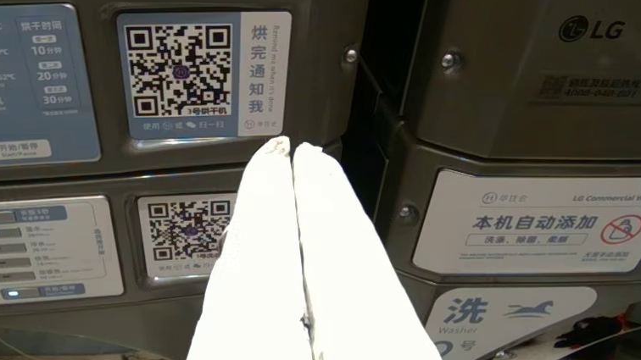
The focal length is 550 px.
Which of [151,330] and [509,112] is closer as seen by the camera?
[509,112]

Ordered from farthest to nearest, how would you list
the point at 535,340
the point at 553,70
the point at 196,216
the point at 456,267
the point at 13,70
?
the point at 535,340
the point at 456,267
the point at 196,216
the point at 553,70
the point at 13,70

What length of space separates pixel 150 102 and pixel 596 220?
1.174 feet

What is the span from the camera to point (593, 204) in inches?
18.18

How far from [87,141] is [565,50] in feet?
0.99

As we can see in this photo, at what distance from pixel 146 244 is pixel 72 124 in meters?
0.12

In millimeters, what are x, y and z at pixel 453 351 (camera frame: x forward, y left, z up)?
(569, -128, -170)

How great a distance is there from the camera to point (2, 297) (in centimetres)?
40.3

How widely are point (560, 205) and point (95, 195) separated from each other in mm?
347

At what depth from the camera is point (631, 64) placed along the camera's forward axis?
38.3cm

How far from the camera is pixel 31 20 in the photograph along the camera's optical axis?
0.28m

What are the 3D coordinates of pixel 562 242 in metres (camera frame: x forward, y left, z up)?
(0.485, -0.194, -0.052)

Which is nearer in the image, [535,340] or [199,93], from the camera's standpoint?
[199,93]

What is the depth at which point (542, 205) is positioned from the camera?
1.490 ft

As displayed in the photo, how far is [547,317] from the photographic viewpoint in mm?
549

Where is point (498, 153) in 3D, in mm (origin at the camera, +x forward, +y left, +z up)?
(415, -123, 18)

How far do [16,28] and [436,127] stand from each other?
281mm

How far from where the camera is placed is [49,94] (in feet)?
1.02

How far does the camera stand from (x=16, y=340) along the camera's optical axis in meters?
0.46

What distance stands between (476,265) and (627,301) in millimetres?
165

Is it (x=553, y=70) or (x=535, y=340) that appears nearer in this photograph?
(x=553, y=70)

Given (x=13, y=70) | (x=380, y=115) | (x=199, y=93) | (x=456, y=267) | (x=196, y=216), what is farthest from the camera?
(x=456, y=267)

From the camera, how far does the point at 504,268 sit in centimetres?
49.7
